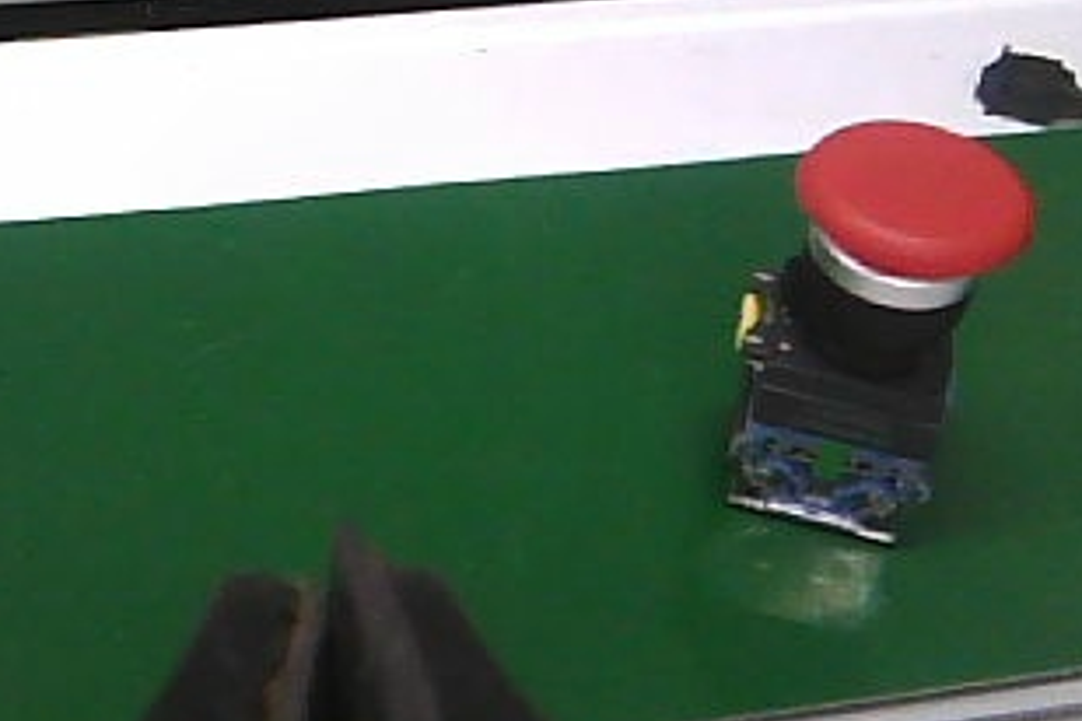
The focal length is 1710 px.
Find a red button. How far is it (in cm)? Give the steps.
Pixel: (905, 194)
Opposite edges: (803, 201), (1034, 201)
Apparent size = 1034 - 803 = 231 px
True size ≈ 3.9 cm
Distance from the camera = focal length × true size / apparent size = 1710 × 3.9 / 231 = 28.9 cm
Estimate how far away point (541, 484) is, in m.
0.336
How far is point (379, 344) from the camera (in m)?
0.364
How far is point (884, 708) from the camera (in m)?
0.305
